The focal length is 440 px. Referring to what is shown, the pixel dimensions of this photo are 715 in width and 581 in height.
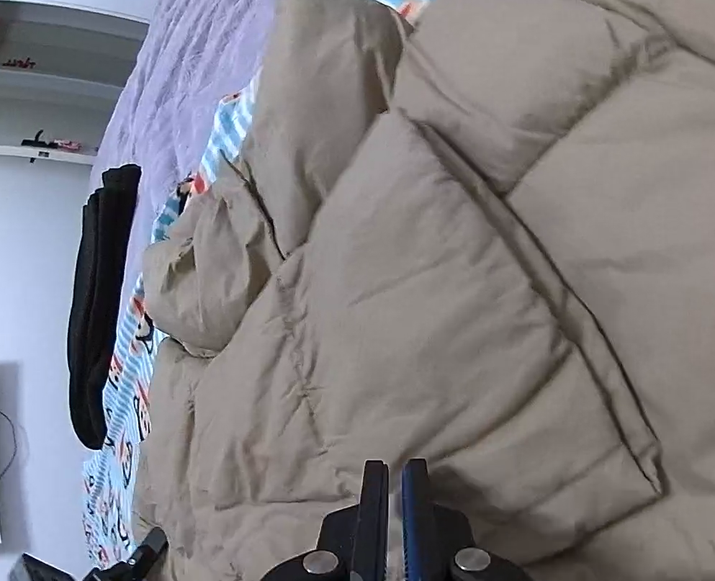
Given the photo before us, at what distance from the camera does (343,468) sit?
5.74 inches

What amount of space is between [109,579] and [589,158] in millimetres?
389

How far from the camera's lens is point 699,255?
79 millimetres

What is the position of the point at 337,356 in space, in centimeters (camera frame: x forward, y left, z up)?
(14.9, 0.7, -2.2)

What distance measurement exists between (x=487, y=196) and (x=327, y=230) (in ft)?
0.195

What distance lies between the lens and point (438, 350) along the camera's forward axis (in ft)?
0.395

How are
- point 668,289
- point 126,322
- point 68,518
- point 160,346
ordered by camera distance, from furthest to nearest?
point 68,518 → point 126,322 → point 160,346 → point 668,289

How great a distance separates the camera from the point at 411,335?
126 millimetres

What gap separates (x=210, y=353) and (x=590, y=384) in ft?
0.711

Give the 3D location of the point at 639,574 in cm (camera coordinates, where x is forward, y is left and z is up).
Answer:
(7.6, -7.0, -6.8)

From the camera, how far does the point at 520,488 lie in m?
0.102

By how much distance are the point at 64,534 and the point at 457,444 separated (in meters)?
1.823

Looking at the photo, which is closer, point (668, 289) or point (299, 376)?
point (668, 289)

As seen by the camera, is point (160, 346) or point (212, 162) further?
point (212, 162)

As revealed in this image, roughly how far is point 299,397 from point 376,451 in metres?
0.044

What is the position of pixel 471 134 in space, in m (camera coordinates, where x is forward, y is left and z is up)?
(0.134, -0.035, 0.051)

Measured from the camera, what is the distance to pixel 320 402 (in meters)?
0.155

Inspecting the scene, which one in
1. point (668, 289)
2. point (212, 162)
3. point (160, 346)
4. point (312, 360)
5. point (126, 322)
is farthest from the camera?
point (126, 322)

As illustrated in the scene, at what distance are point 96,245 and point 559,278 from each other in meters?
0.699

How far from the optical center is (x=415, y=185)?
129 millimetres

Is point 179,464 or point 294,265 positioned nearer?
point 294,265

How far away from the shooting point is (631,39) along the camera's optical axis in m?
0.092

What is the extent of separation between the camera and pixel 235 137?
0.349 metres
